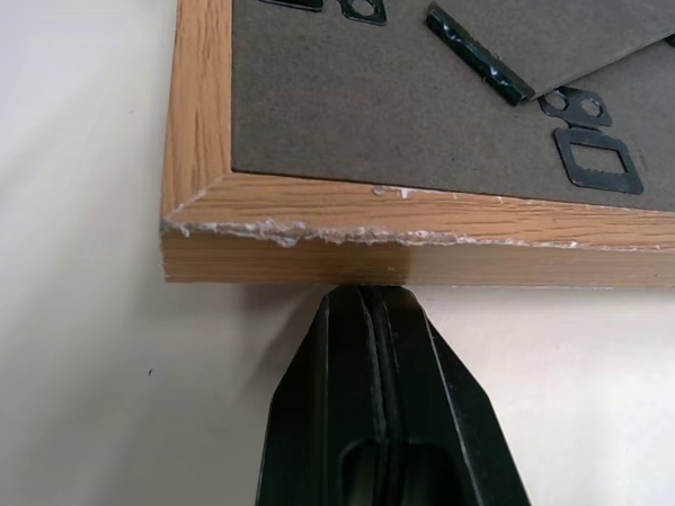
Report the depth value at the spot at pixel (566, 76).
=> approx. 10.8 cm
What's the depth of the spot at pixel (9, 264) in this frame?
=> approx. 9.7 cm
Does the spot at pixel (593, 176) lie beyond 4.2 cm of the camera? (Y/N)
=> Y
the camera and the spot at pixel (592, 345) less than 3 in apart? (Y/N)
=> N
